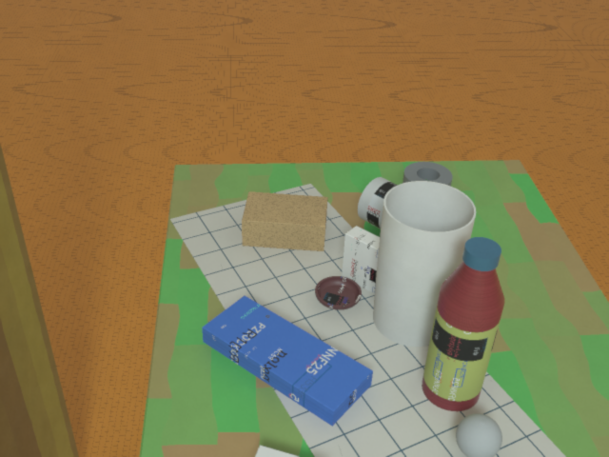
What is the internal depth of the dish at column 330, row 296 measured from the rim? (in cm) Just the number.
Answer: 0.8
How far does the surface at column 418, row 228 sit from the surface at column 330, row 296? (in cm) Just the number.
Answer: 12.5
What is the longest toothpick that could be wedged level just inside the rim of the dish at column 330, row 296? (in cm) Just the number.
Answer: 4.6
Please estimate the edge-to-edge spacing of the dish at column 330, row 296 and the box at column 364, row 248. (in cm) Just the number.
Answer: 0.7
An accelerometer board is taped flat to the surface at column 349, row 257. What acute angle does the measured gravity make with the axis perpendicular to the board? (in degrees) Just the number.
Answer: 90
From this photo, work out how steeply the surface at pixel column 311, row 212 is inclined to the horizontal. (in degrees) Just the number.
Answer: 0
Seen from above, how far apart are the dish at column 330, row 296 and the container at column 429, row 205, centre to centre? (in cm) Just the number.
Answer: 8.4
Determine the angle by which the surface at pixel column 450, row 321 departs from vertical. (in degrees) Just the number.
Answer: 0
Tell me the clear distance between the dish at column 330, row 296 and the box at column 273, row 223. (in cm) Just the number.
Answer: 5.8
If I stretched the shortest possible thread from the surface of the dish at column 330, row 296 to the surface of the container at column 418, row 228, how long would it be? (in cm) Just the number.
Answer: 1.7
